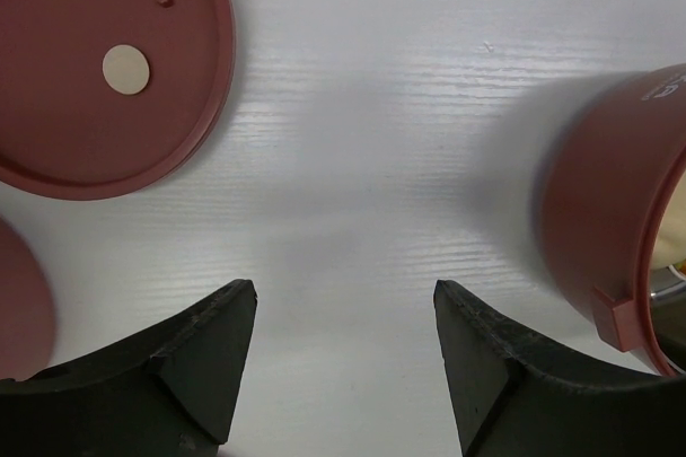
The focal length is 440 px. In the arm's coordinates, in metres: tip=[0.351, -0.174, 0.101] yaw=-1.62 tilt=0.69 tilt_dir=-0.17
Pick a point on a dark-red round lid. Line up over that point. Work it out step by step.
Dark-red round lid: at (78, 138)
Where the gripper would land: (333, 235)
Offset right in the picture ≈ -0.118 m
Offset up in the picture ≈ 0.052 m
Picture right, in the arm's axes = (cos(yaw), sin(yaw)) = (cos(-1.62), sin(-1.62)) = (-0.049, -0.999)
Picture up, in the arm's axes = (-sin(yaw), cos(yaw)) = (0.999, -0.049)
Move = offset right · picture right + offset up · picture up = -0.118 · (-0.049, -0.999) + 0.052 · (0.999, -0.049) = (0.058, 0.115) m
Target = tip + move = (0.351, -0.174) + (0.058, 0.115) = (0.409, -0.059) m
Length of the move = √(0.058² + 0.115²) = 0.129 m
Lined up already (within 0.02 m)? 0.129 ≥ 0.02, so no
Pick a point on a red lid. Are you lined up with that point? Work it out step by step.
Red lid: at (25, 306)
Where the gripper would land: (333, 235)
Offset right in the picture ≈ -0.151 m
Offset up in the picture ≈ -0.027 m
Picture right, in the arm's axes = (cos(yaw), sin(yaw)) = (cos(-1.62), sin(-1.62)) = (-0.049, -0.999)
Picture up, in the arm's axes = (-sin(yaw), cos(yaw)) = (0.999, -0.049)
Move = offset right · picture right + offset up · picture up = -0.151 · (-0.049, -0.999) + (-0.027) · (0.999, -0.049) = (-0.020, 0.152) m
Target = tip + move = (0.351, -0.174) + (-0.020, 0.152) = (0.331, -0.022) m
Length of the move = √((-0.020)² + 0.152²) = 0.153 m
Lined up (within 0.02 m)? 0.153 ≥ 0.02, so no
